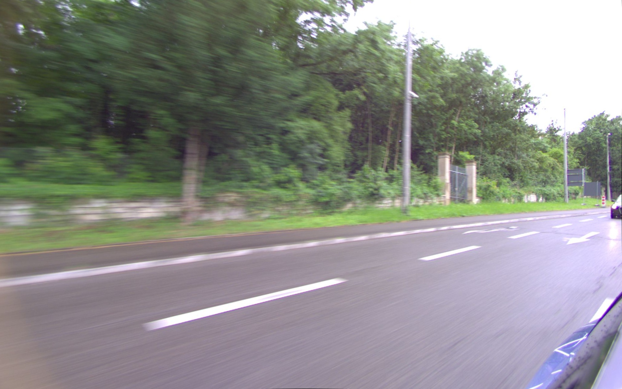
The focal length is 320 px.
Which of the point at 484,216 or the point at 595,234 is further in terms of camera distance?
the point at 484,216

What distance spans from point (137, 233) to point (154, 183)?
8.05ft

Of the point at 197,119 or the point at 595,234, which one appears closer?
the point at 197,119

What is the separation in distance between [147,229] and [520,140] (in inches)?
1690

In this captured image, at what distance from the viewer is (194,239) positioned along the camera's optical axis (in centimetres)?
921

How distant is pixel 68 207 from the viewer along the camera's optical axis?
9232 mm

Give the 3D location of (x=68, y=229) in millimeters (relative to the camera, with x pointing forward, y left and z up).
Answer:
(8694, 6434, -1018)

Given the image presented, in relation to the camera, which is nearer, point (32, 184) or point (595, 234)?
point (32, 184)

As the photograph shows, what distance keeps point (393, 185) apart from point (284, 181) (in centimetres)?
890

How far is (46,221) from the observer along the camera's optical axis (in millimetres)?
8943

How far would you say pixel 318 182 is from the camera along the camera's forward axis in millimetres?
15692

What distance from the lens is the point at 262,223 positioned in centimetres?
1160

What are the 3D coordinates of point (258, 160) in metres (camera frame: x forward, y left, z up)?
(15.09, 2.27, 1.35)

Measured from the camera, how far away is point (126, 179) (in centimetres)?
1106

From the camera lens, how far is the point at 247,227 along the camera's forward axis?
11203 mm

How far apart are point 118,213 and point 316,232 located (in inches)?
251

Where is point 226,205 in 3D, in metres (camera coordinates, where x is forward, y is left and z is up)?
(12.35, 3.08, -0.52)

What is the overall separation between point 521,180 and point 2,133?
44.2 m

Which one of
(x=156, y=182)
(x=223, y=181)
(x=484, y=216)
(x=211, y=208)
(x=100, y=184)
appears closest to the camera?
(x=100, y=184)

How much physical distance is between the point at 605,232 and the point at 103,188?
18222mm

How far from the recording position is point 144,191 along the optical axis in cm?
1033

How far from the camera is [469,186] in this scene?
2662 cm

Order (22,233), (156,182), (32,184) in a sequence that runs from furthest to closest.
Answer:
(156,182) > (32,184) > (22,233)
